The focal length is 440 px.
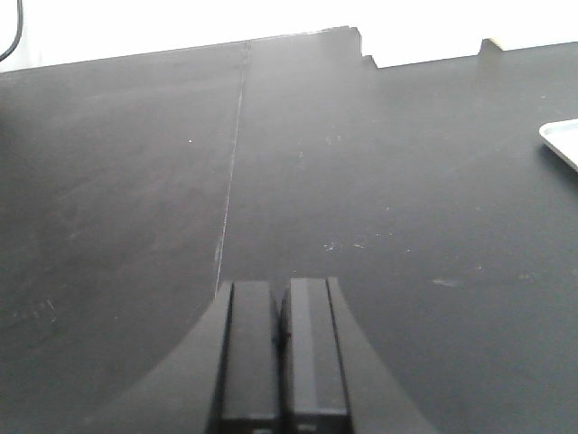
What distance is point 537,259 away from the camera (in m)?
0.294

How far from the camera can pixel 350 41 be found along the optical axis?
26.97 inches

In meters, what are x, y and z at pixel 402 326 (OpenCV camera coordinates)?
(0.073, 0.076, 0.266)

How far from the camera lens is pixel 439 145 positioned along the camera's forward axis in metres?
0.418

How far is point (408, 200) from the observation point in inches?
14.14

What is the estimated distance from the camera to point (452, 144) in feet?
1.366

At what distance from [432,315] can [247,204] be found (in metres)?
0.176

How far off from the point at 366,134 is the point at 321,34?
0.345 m

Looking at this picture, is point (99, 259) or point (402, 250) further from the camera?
point (99, 259)

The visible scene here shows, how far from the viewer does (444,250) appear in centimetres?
31.1

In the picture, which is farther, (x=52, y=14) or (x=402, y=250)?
(x=52, y=14)

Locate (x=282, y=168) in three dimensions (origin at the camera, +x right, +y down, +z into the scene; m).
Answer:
(0.003, -0.029, 0.421)

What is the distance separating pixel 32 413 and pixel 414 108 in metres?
0.427

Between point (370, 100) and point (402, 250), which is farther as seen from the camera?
point (370, 100)

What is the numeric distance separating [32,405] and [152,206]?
0.183m

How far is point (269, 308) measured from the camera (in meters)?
0.103

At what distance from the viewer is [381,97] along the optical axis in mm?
517

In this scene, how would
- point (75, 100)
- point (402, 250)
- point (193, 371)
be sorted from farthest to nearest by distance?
point (75, 100) > point (402, 250) > point (193, 371)

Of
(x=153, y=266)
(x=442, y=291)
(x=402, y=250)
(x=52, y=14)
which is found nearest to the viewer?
(x=442, y=291)

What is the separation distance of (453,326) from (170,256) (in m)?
0.204

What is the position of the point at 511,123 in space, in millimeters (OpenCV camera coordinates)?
(224, -73, 432)

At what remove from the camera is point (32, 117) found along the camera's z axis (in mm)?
603

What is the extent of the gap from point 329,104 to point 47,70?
0.522 meters
